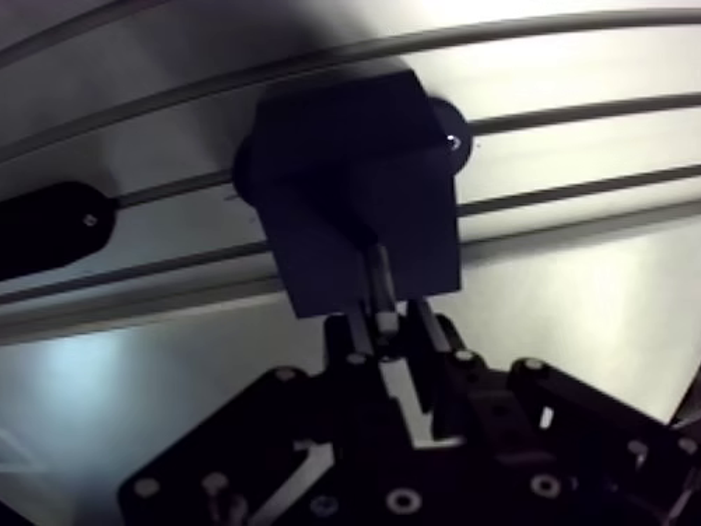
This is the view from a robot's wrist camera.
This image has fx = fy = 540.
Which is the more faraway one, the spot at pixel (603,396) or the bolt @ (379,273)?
the bolt @ (379,273)
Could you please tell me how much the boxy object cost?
Sorry, the photo can't show its price.
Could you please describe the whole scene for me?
A dark mechanical gripper reaches in from the bottom of the view towards a dark, boxy object. The object is on a pale surface crossed by several long, dark grooves or bars. The lighting is uneven, with bright patches on the surface and deep shadow on the gripper.
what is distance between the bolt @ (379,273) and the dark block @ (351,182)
34 mm
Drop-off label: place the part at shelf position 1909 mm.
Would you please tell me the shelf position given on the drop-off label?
1909 mm
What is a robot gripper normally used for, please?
Grasping and holding objects.
